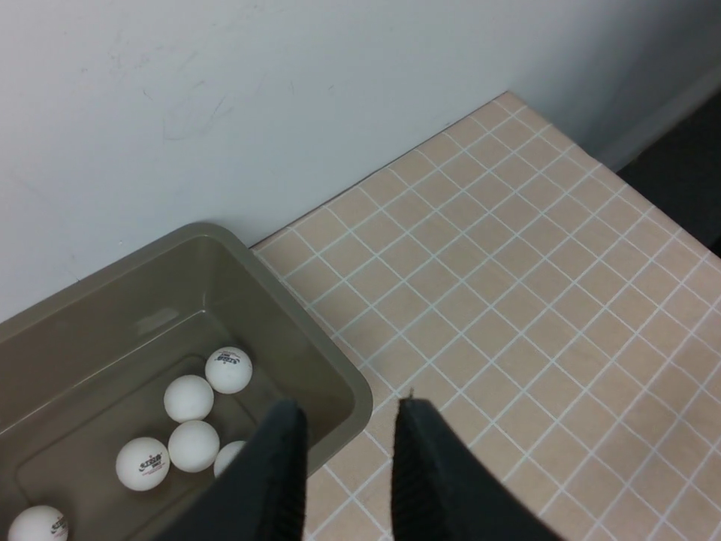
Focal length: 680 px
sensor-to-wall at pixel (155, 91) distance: 0.440m
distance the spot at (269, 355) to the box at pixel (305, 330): 0.067m
